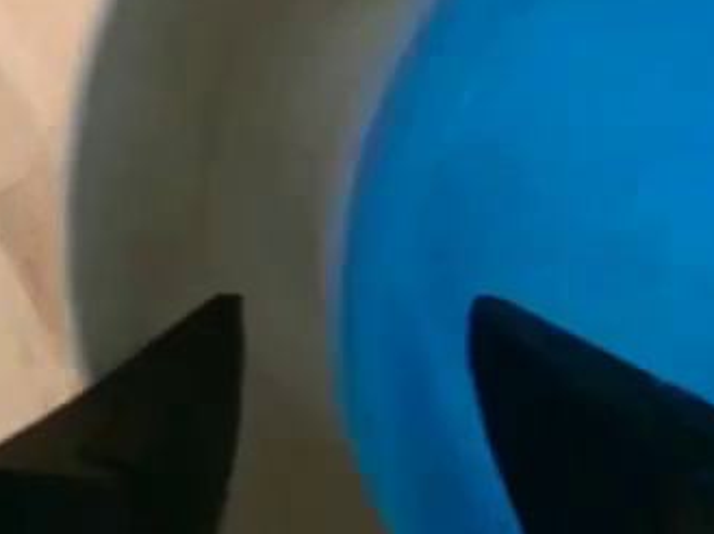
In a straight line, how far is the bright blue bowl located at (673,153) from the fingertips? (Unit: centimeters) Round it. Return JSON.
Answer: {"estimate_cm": 8}
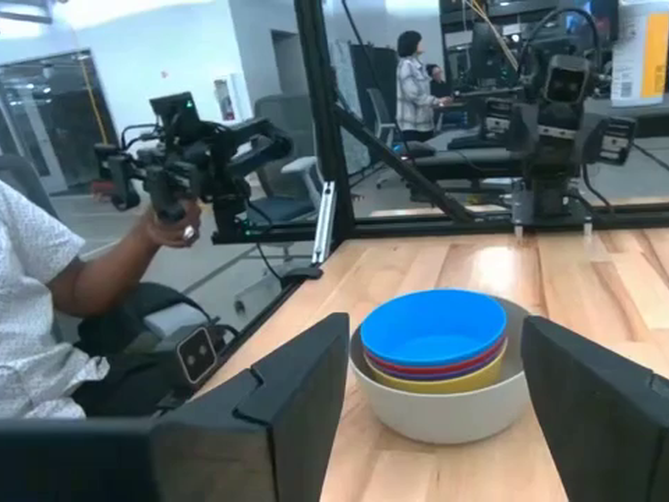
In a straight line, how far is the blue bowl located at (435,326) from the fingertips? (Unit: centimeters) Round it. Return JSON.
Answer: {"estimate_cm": 29}
